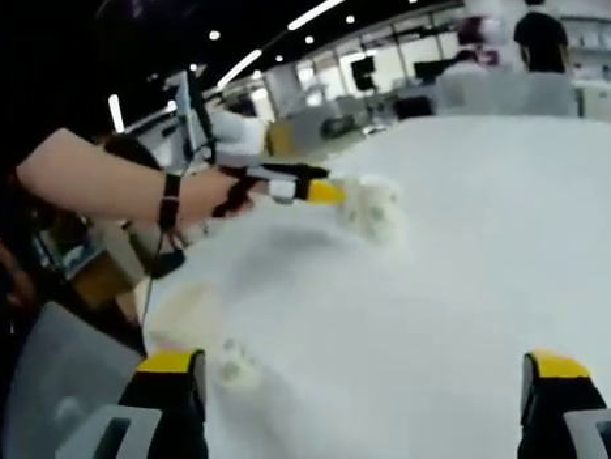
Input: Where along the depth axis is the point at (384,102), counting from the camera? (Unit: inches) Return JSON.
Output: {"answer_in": 206.3}
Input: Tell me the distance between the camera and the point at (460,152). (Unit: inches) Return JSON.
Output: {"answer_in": 22.4}
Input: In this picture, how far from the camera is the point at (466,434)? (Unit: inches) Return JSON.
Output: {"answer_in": 4.8}
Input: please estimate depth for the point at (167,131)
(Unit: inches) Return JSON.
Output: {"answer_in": 216.4}
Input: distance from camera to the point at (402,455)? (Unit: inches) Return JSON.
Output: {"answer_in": 5.1}
